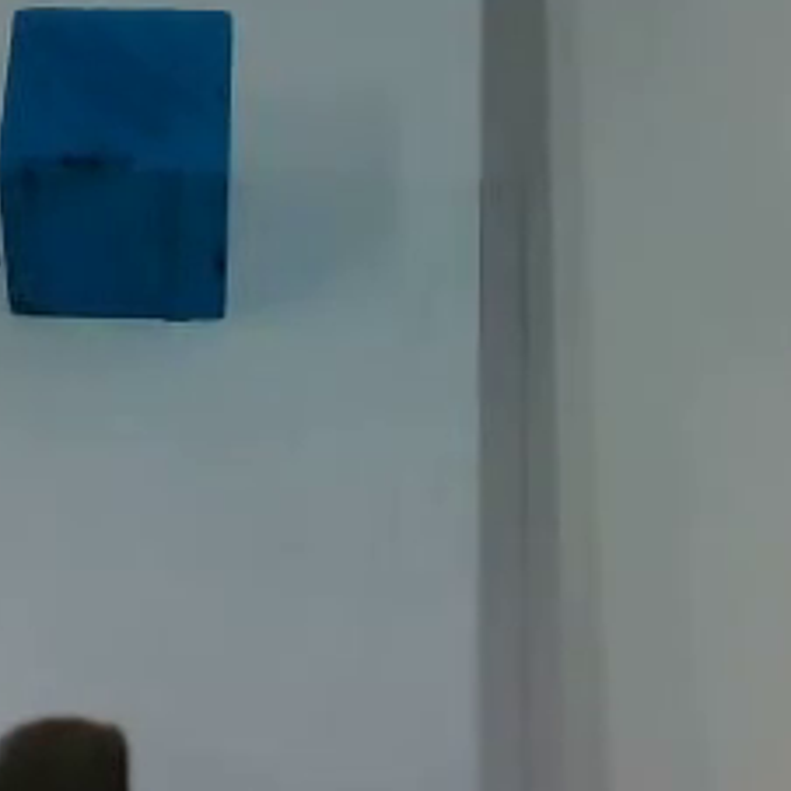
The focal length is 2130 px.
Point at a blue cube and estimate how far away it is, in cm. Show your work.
Location: (120, 96)
Endpoints: (109, 315), (118, 10)
Apparent size = √((118 − 109)² + (315 − 10)²) = 305 px
Real size ≈ 6.7 cm
Depth = focal length × real size / apparent size = 2130 × 6.7 / 305 = 46.8 cm
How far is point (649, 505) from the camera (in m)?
0.443
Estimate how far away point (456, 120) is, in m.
0.517
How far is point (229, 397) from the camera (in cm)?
46.1
